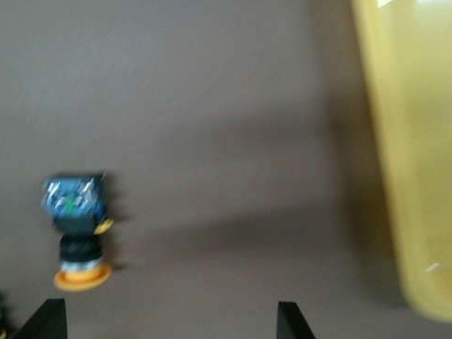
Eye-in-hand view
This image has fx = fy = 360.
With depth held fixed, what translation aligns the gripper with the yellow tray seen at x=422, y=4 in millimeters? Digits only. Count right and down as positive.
150, -159
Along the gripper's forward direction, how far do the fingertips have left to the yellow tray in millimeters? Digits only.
74
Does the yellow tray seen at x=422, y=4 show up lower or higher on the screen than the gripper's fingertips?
higher
